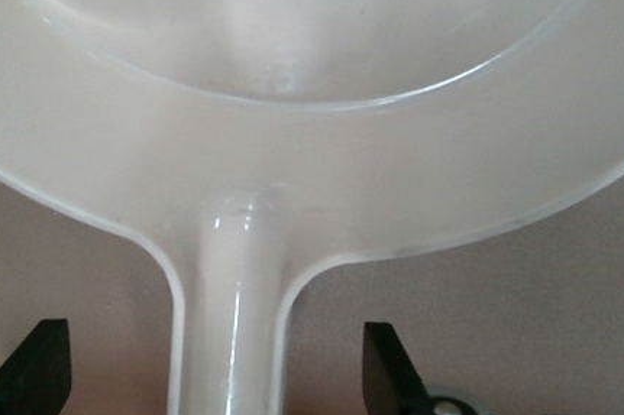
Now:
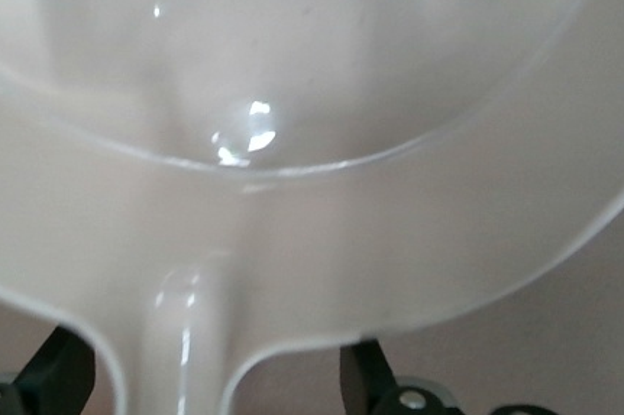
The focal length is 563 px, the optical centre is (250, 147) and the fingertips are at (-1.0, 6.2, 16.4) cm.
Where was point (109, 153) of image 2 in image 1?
[158, 87]
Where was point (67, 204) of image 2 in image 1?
[120, 131]
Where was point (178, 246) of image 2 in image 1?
[231, 172]
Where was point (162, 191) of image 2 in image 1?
[213, 122]
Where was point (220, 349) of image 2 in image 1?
[276, 266]
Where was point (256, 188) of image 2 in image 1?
[304, 121]
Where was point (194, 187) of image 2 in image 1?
[244, 119]
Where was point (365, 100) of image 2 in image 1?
[417, 32]
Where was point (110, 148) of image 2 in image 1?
[159, 81]
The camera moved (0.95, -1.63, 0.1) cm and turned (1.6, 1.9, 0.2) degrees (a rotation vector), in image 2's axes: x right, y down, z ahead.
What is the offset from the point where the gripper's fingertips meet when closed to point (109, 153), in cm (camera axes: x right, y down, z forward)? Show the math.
In image 1: (158, 87)
Lens distortion: small
Without the rotation = (158, 87) rotated by (-1.6, -1.9, -0.2) degrees = (139, 103)
Parallax in y = 103 - 153 = -50 px
Pixels from centre = 103 - 147 = -44 px
Depth = (focal length * move down - pixels from centre * move ahead) / parallax = (563 * (-1.63) - (-44) * 0.1) / (-50) = (-917.69 - (-4.4)) / (-50) = -913.29 / (-50) = 18.3 cm
Right of the camera = (x - centre x) * depth / focal length = (109 - 250) * 18.3 / 563 = -4.6 cm
Down from the camera = (y - centre y) * depth / focal length = (153 - 147) * 18.3 / 563 = 0.2 cm
From the fingertips = (right, down, depth) - fingertips = (-4.6, 0.2, 18.3) - (-1.0, 6.2, 16.4) = (-3.6, -6.0, 1.9) cm
Between the fingers? no
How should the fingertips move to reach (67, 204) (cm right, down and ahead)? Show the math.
In image 1: (120, 131)
Lens distortion: small
Without the rotation = (120, 131) rotated by (-1.6, -1.9, -0.2) degrees = (100, 147)
Parallax in y = 147 - 204 = -57 px
Pixels from centre = 147 - 147 = 0 px
Depth = (focal length * move down - pixels from centre * move ahead) / parallax = (563 * (-1.63) - 0 * 0.1) / (-57) = (-917.69 - 0) / (-57) = -917.69 / (-57) = 16.1 cm
Right of the camera = (x - centre x) * depth / focal length = (67 - 250) * 16.1 / 563 = -5.2 cm
Down from the camera = (y - centre y) * depth / focal length = (204 - 147) * 16.1 / 563 = 1.6 cm
From the fingertips = (right, down, depth) - fingertips = (-5.2, 1.6, 16.1) - (-1.0, 6.2, 16.4) = (-4.2, -4.6, -0.3) cm
Between the fingers? no
